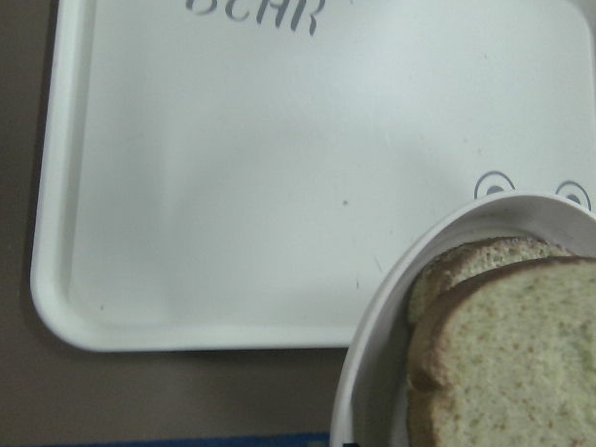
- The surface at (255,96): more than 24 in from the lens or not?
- no
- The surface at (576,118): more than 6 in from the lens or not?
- yes
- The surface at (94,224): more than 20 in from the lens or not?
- no
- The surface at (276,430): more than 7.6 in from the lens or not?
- yes
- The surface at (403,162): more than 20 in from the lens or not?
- no
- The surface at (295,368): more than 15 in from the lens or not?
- no
